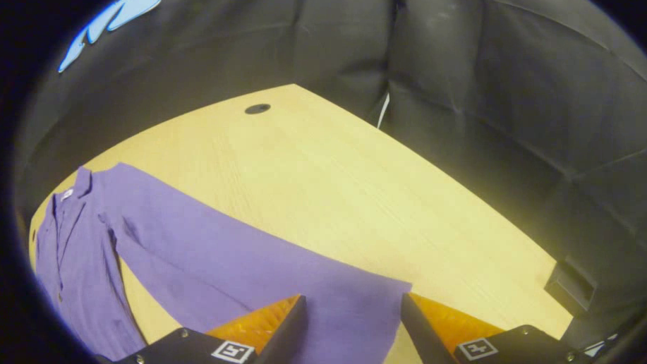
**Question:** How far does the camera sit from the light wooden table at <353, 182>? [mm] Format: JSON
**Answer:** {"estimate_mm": 249}

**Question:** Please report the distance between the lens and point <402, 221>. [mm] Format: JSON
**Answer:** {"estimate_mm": 206}

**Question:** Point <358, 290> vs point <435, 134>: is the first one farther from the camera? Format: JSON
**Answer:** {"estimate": false}

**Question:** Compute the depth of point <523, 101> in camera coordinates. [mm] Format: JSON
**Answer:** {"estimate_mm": 292}

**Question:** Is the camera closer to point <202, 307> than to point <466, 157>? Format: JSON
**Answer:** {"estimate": true}

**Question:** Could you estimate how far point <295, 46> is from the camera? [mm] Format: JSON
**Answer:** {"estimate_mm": 482}

